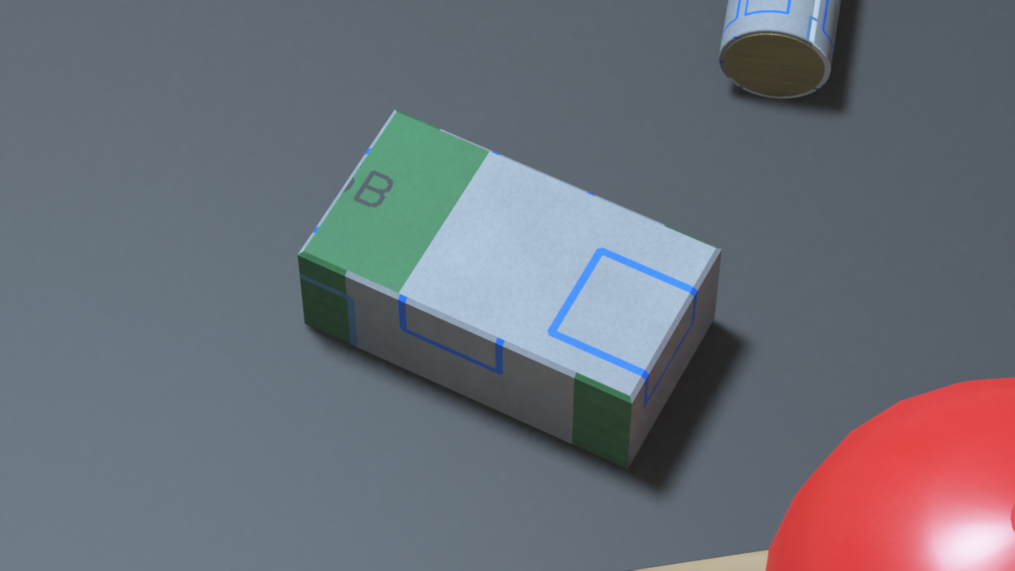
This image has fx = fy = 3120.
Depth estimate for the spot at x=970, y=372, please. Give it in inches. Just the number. 22.0
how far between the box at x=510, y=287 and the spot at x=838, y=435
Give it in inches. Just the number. 2.6
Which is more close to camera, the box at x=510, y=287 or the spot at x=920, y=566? spot at x=920, y=566
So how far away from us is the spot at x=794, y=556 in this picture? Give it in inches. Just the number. 18.8
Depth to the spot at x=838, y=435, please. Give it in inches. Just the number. 21.7
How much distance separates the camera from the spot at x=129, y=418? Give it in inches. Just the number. 21.8
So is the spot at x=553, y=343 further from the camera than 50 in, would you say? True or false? false
